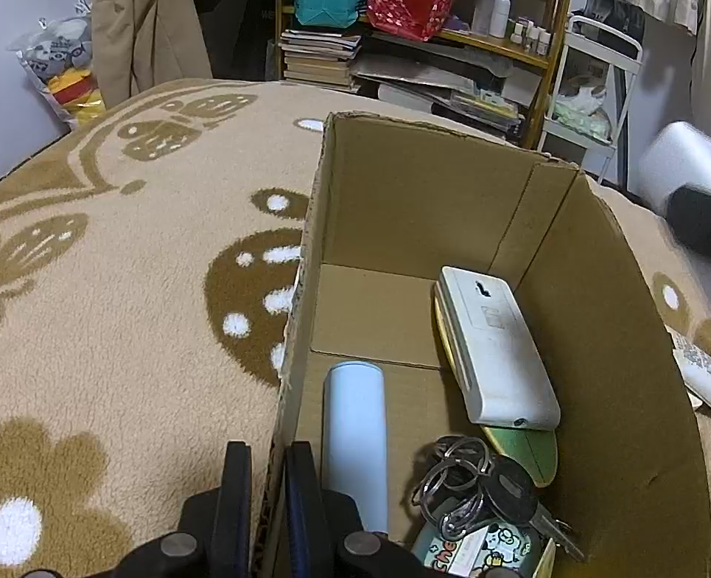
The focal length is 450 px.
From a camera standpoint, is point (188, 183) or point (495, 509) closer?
point (495, 509)

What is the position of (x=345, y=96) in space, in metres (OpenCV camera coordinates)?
(-0.005, -0.237, 0.528)

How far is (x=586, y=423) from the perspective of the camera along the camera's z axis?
0.191m

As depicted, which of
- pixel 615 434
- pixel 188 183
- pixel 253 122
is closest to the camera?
pixel 615 434

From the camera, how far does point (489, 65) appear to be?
3.362 feet

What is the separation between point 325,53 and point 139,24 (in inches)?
18.17

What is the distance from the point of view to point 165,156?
379 mm

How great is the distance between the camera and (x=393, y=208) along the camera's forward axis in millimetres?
256

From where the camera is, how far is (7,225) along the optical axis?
0.301 metres

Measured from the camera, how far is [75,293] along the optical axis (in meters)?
0.250

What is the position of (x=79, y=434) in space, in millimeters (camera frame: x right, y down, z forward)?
(-134, 70, 185)

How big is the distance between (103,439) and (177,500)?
0.167ft

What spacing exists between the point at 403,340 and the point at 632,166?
1387 mm

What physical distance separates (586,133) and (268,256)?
98.4cm

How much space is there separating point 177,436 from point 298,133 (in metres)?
0.321

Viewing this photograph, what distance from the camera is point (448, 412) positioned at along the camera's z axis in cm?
22.8

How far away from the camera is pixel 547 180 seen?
0.232 m

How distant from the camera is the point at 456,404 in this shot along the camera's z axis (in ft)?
0.763

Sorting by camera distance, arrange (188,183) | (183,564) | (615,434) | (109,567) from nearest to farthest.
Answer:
(183,564)
(109,567)
(615,434)
(188,183)

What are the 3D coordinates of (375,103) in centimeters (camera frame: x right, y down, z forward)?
(3.1, -22.5, 52.3)

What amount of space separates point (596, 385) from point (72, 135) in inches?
21.23

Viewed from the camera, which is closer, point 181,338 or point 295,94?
point 181,338
